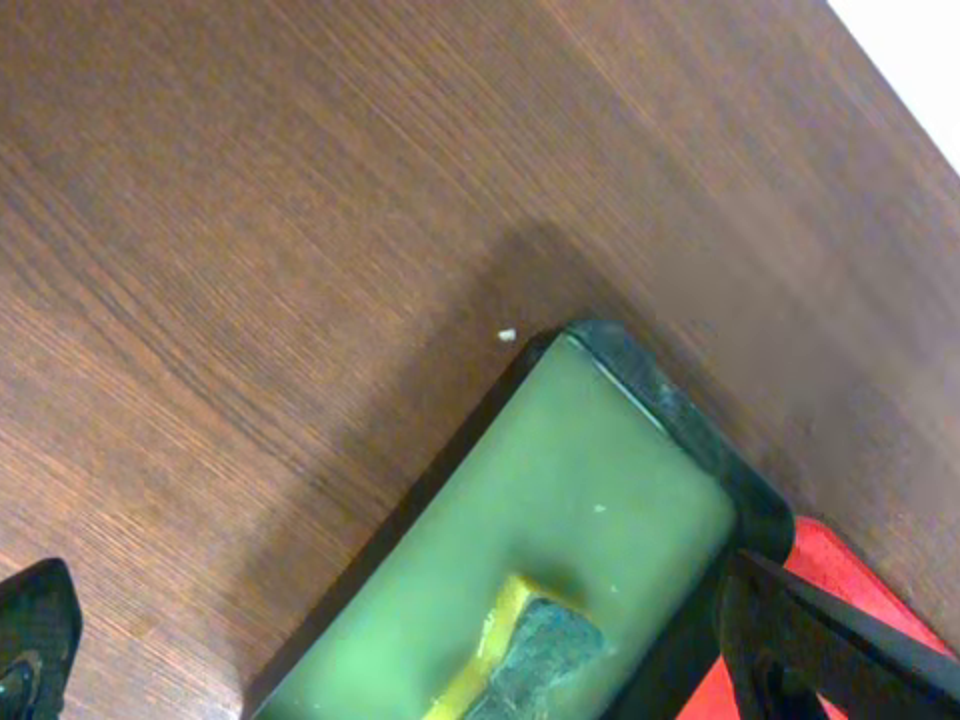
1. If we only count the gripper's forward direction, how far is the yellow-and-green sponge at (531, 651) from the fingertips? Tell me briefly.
15.7cm from the fingertips.
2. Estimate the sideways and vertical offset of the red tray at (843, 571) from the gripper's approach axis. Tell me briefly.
You'd move 27.8cm to the right and 22.5cm down.
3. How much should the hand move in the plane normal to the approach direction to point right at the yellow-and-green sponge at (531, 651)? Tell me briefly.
It's 6.5cm to the right and 20.2cm down.
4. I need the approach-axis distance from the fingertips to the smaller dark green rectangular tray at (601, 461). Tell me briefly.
22.8cm along the approach axis.
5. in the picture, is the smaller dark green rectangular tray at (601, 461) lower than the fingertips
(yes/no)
No.
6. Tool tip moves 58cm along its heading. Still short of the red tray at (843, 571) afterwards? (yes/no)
no
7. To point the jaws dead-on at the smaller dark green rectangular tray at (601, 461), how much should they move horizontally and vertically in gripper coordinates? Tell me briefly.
You'd move 11.0cm to the right and 13.5cm down.
